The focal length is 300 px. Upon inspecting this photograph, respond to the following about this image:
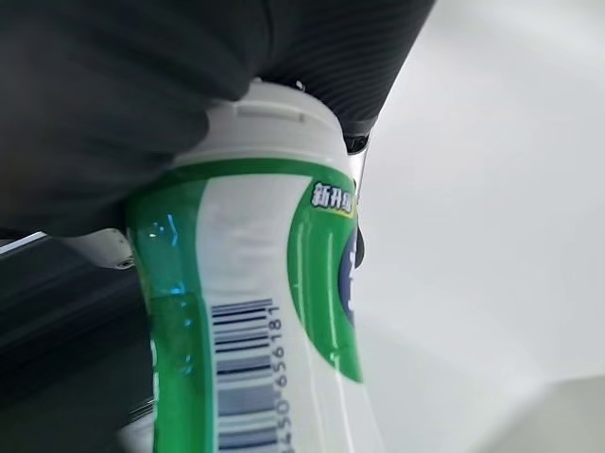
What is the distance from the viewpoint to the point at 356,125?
9.6 cm

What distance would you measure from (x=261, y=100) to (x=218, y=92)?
0.45 inches

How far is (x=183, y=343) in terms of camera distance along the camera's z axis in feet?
0.24

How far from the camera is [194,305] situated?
7.1cm

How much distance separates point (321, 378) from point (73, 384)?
0.369 feet

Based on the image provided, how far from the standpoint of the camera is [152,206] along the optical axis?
0.252 feet

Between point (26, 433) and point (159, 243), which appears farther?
point (26, 433)

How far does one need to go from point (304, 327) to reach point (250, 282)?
18 millimetres

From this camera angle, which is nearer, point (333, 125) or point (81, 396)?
point (333, 125)

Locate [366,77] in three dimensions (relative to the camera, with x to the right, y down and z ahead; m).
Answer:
(0.020, -0.042, 0.077)

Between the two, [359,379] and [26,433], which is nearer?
[359,379]

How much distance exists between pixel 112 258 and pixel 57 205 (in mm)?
38

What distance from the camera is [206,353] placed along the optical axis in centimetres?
7.0

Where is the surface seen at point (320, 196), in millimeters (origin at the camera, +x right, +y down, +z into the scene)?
(8, -11, 75)

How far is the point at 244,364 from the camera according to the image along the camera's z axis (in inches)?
2.66

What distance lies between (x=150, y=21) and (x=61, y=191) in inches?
1.79

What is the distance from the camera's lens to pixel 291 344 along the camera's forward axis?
69 mm

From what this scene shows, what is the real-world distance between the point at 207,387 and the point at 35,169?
6.1 centimetres

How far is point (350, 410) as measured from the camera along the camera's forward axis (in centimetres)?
6.7

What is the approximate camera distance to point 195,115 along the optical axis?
68 mm

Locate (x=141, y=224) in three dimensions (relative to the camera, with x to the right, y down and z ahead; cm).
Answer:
(-3.9, -0.5, 7.9)
